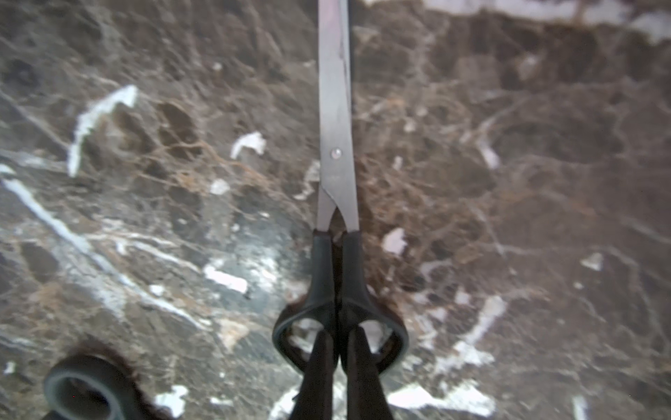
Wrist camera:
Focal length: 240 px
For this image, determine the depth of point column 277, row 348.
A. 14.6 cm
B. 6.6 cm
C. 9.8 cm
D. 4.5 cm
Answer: C.
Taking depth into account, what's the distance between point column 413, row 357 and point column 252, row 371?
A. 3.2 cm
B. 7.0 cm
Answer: B.
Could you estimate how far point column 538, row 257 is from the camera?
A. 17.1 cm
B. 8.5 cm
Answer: B.
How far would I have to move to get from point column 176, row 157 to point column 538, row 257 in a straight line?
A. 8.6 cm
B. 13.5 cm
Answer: B.
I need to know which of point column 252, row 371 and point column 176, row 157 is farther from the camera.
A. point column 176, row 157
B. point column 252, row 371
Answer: B.
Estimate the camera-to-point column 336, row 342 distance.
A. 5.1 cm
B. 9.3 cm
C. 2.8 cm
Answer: B.
